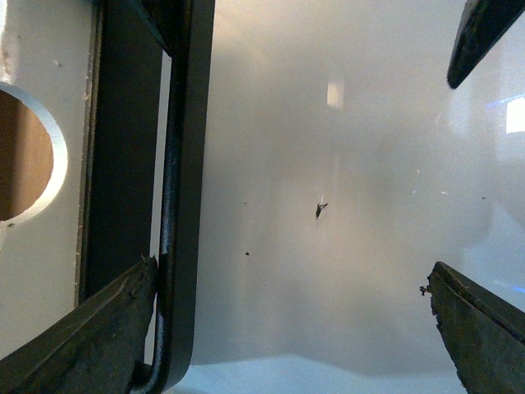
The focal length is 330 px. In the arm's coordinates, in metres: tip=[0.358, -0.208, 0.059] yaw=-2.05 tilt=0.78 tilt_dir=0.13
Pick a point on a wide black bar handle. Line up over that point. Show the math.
Wide black bar handle: at (177, 164)
Spot straight below the gripper: (375, 250)
Gap right in the image ~ -0.024 m
Gap up in the image ~ 0.031 m
Image right, in the arm's axes = (cos(yaw), sin(yaw)) = (cos(-2.05), sin(-2.05)) = (-0.461, -0.887)
Image up, in the arm's axes = (-sin(yaw), cos(yaw)) = (0.887, -0.461)
Move = gap right * image right + gap up * image up = -0.024 * (-0.461, -0.887) + 0.031 * (0.887, -0.461) = (0.039, 0.007) m
Target = tip + move = (0.358, -0.208) + (0.039, 0.007) = (0.397, -0.201) m
Distance to move = sqrt(0.039**2 + 0.007**2) = 0.040 m
Lined up before the move (within 0.02 m)? 0.040 >= 0.02, so no
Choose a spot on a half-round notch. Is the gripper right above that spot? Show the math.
Half-round notch: at (25, 156)
Spot straight below the gripper: (375, 250)
Gap right in the image ~ -0.186 m
Gap up in the image ~ 0.056 m
Image right, in the arm's axes = (cos(yaw), sin(yaw)) = (cos(-2.05), sin(-2.05)) = (-0.461, -0.887)
Image up, in the arm's axes = (-sin(yaw), cos(yaw)) = (0.887, -0.461)
Move = gap right * image right + gap up * image up = -0.186 * (-0.461, -0.887) + 0.056 * (0.887, -0.461) = (0.135, 0.139) m
Target = tip + move = (0.358, -0.208) + (0.135, 0.139) = (0.493, -0.069) m
Distance to move = sqrt(0.135**2 + 0.139**2) = 0.194 m
Lined up (within 0.02 m)? 0.194 >= 0.02, so no
